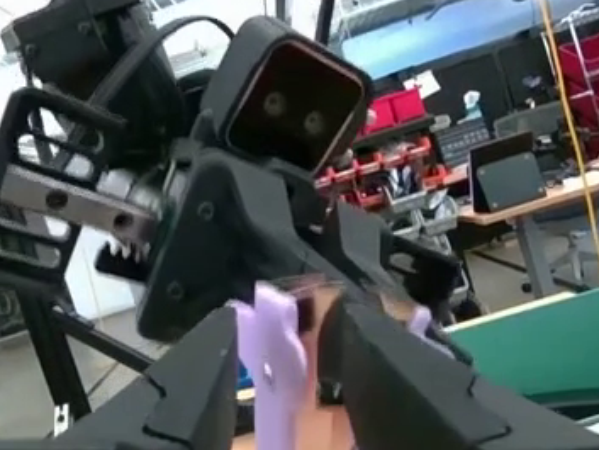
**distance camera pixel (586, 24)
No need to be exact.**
472 cm

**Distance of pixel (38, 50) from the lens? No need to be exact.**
22 cm

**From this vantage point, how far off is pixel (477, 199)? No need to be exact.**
241 cm

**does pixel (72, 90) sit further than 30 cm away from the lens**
no

